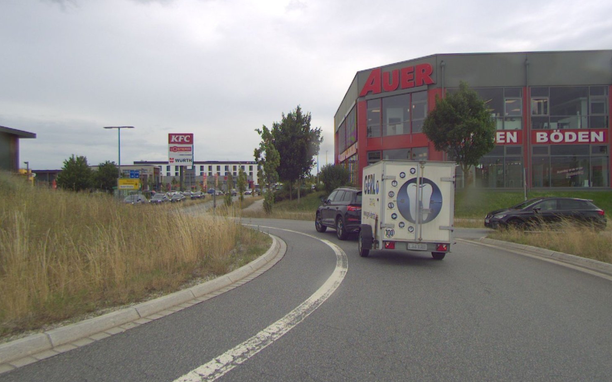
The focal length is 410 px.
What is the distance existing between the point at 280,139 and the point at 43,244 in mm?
28503

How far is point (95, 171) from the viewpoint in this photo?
63.5 meters

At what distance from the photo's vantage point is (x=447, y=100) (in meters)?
27.3

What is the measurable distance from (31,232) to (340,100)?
4564 cm

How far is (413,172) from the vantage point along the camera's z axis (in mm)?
8062

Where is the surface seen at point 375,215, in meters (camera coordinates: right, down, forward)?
(1.38, 0.47, 8.29)

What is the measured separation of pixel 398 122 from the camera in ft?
122

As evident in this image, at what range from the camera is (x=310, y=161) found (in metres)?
35.0

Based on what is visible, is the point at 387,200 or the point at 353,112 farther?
the point at 353,112

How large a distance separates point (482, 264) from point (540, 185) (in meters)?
29.9

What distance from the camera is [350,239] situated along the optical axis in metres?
12.2

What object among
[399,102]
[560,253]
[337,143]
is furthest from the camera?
[337,143]

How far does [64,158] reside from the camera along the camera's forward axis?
54716 millimetres

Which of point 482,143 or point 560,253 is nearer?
point 560,253

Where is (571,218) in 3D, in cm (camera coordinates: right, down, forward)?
(843, 85, 1360)

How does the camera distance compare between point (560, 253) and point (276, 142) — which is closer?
point (560, 253)

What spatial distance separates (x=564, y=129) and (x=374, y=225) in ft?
108

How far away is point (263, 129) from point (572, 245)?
20731 millimetres

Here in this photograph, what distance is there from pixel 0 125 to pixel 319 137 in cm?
3870

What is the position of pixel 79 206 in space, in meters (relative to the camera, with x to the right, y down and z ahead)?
(-5.70, 0.39, 9.93)

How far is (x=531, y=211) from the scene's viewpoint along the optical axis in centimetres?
1342

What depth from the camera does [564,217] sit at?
1267cm

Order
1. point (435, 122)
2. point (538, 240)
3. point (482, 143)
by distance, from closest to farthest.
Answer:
point (538, 240)
point (482, 143)
point (435, 122)
